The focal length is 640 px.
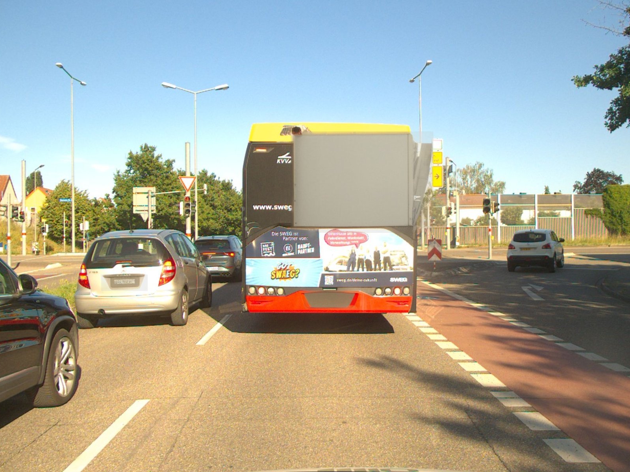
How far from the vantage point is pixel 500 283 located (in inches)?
763

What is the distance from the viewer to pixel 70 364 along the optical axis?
6.08m

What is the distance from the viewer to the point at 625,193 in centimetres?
6502

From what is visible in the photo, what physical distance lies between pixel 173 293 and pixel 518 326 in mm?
5682

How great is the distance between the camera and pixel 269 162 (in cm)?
907

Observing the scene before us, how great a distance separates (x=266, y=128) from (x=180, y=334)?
3332mm

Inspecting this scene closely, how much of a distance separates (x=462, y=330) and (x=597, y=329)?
228cm

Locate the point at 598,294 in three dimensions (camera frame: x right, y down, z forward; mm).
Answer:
(7387, 1440, 16347)

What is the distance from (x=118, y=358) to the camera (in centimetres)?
802

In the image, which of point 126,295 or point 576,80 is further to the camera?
point 576,80

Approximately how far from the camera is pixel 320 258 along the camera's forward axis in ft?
29.7

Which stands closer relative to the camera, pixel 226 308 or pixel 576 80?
pixel 226 308

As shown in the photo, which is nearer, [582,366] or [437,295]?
[582,366]

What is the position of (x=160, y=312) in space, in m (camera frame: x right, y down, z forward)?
(-2.55, 1.20, 10.62)

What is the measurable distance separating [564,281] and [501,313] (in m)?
8.46

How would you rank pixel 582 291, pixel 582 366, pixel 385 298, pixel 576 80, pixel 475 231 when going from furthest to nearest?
pixel 475 231, pixel 582 291, pixel 576 80, pixel 385 298, pixel 582 366

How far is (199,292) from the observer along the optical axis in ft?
39.7

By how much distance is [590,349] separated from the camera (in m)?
8.56

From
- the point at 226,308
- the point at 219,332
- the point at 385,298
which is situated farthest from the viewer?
the point at 226,308

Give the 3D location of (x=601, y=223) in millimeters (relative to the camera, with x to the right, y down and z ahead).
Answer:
(29918, -1289, 65460)

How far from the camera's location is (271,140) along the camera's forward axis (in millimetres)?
9106

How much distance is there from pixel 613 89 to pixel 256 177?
32.2 feet

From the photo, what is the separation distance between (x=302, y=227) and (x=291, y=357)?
1975 millimetres
